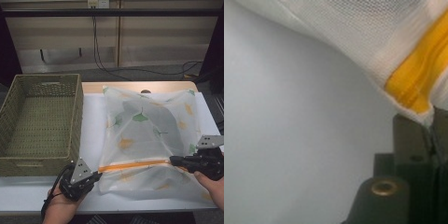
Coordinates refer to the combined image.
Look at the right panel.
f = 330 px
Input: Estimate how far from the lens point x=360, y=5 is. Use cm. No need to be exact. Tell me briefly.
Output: The depth of point x=360, y=5 is 10 centimetres.
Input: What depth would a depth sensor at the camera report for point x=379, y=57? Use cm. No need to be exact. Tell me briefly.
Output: Point x=379, y=57 lies at roughly 10 centimetres from the camera.
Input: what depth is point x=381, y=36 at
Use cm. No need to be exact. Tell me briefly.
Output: In camera coordinates, point x=381, y=36 has a depth of 10 centimetres.
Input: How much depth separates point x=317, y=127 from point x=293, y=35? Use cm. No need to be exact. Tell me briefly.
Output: The additional distance from the camera to point x=293, y=35, beyond point x=317, y=127, is 5 centimetres.
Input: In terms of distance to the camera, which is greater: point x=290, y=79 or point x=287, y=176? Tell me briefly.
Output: For point x=290, y=79 versus point x=287, y=176, the deeper object is point x=290, y=79.
